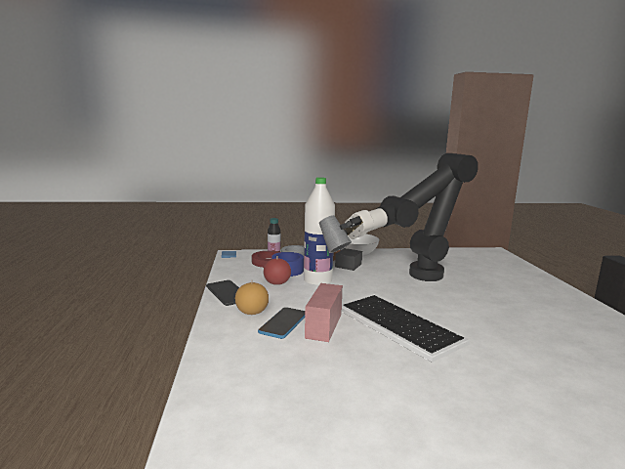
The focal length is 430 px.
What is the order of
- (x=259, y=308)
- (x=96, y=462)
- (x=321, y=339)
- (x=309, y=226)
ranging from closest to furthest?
(x=321, y=339) < (x=259, y=308) < (x=309, y=226) < (x=96, y=462)

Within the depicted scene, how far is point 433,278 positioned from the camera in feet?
4.34

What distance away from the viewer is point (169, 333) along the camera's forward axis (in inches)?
88.85

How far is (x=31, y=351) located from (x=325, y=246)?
1680 millimetres

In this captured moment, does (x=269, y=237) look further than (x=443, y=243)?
Yes

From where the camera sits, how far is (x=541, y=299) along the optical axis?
1.21m

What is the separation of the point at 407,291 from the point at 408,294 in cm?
2.2

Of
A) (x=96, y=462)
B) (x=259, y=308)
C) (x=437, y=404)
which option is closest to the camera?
(x=437, y=404)

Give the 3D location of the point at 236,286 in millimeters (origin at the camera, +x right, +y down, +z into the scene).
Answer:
(-215, 149, 1228)

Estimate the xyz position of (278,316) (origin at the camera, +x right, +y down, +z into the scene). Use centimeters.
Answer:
(-8.2, 19.9, 105.4)

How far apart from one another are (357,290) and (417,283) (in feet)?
0.65

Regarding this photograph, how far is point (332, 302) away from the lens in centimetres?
96.8

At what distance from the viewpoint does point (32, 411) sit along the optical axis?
5.399 ft

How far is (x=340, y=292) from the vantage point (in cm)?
104.3

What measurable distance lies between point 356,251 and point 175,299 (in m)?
1.62

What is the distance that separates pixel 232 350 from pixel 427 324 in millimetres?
449

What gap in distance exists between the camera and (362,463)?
24.42 inches

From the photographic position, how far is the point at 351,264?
1.40m

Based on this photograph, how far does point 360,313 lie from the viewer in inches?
41.78

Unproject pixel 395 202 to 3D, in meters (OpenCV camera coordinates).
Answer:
(0.247, -0.094, 1.277)

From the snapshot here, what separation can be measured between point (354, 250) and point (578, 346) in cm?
69.8

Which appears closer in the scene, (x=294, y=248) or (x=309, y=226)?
(x=309, y=226)

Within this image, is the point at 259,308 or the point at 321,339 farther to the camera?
the point at 259,308
